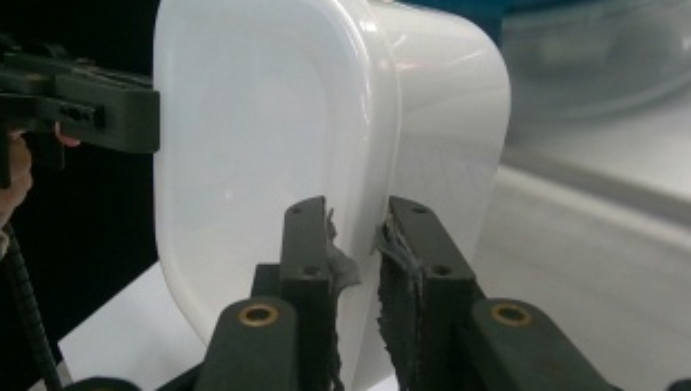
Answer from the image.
Input: Find the depth of point (192, 363). Round it.
Output: Approx. 45 centimeters
Input: How do the container at (289, 125) and point (212, 265) compare, which is closer to the camera?
Output: The container at (289, 125)
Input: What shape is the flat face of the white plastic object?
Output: A rectangle with rounded corners
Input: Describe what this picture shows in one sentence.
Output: A dark gripper with torn grey material on its fingers is close to a glossy white plastic container, with another dark gripper and part of a hand at the left.
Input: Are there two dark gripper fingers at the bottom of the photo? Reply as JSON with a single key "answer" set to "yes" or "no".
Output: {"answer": "yes"}
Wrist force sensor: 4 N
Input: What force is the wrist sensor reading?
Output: The wrist force sensor reads 4 N.
Input: Distance of the container at (289, 125) relative to point (272, 227)? Round it.
Output: Approx. 4 centimeters
